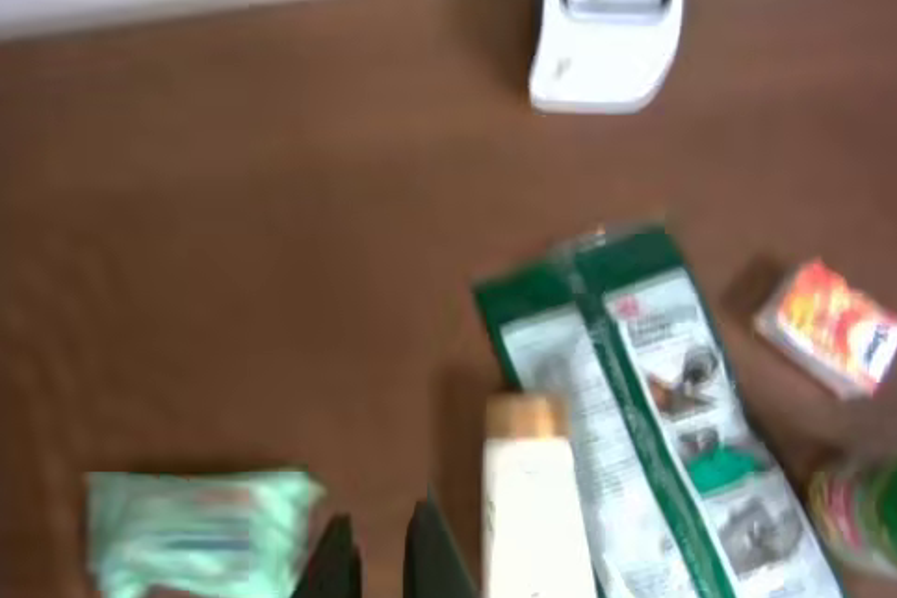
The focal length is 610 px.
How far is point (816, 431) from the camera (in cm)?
39.3
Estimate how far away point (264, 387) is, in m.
0.408
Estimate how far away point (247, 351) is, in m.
0.414
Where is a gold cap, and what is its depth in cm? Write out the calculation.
Pixel: (526, 415)
Endpoints: (487, 416), (567, 416)
Size in pixels = 567 - 487 = 80 px
True size ≈ 4.8 cm
Depth = focal length × true size / size in pixels = 610 × 4.8 / 80 = 36.6 cm
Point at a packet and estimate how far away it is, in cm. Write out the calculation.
Pixel: (201, 535)
Endpoints: (90, 543), (305, 543)
Size in pixels = 305 - 90 = 215 px
True size ≈ 13.7 cm
Depth = focal length × true size / size in pixels = 610 × 13.7 / 215 = 38.9 cm
